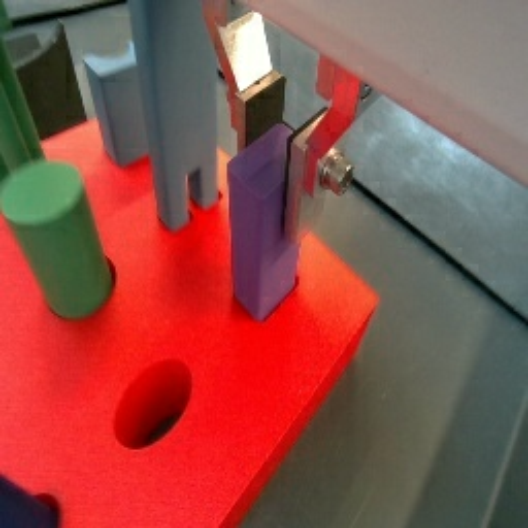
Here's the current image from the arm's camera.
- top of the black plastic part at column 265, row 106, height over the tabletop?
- 130 millimetres
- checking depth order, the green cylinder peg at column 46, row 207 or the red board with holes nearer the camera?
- The green cylinder peg
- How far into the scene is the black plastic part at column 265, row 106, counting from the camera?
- 136 millimetres
